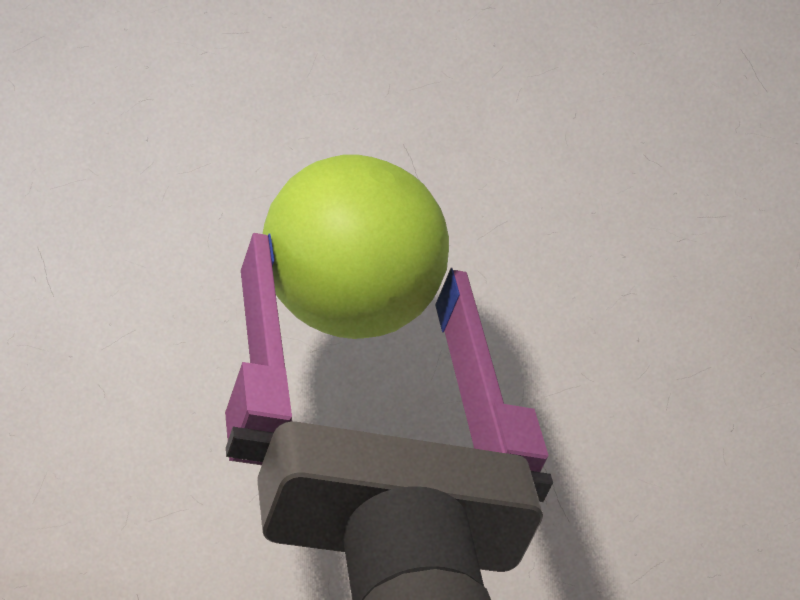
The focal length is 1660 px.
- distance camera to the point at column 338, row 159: 70 cm
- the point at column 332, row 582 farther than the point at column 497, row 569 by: 15 cm
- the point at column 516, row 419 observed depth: 64 cm
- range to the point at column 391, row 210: 68 cm
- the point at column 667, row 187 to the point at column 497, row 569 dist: 33 cm
